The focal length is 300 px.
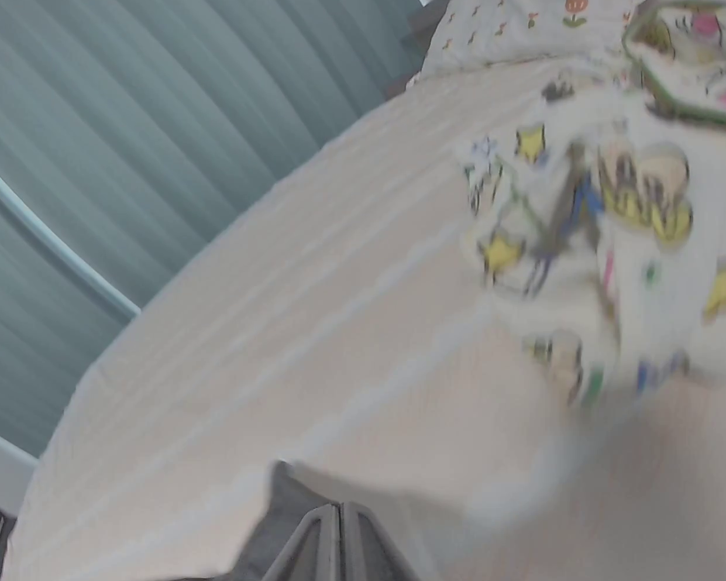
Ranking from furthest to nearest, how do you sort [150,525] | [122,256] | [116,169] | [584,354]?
1. [122,256]
2. [116,169]
3. [150,525]
4. [584,354]

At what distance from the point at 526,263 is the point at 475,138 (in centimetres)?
25.9

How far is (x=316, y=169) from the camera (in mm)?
681

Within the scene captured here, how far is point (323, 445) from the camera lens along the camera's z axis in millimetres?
138

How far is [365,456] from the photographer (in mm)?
123

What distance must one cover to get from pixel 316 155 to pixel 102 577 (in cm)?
96.8

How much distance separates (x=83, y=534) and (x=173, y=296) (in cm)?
56.7

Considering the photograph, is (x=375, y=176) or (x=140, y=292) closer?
(x=375, y=176)

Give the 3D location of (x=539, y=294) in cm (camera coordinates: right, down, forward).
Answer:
(7.3, -0.1, 11.9)

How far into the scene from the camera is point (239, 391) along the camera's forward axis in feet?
0.698

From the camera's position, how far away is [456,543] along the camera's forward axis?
79 millimetres

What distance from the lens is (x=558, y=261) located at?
0.380 feet

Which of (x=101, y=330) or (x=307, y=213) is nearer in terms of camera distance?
(x=307, y=213)

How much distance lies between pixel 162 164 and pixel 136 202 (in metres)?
0.187

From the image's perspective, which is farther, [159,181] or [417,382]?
[159,181]

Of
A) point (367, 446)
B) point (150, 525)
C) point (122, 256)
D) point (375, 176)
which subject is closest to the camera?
point (367, 446)

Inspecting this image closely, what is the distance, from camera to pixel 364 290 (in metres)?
0.219

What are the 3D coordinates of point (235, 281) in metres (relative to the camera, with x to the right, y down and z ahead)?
(-0.182, -0.017, 0.417)

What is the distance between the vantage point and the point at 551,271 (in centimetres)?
11.6

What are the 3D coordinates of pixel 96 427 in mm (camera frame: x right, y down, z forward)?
(-465, 219, 372)

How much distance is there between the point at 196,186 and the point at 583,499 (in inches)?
52.73

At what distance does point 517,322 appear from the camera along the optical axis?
126 millimetres

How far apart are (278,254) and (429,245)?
0.752 feet
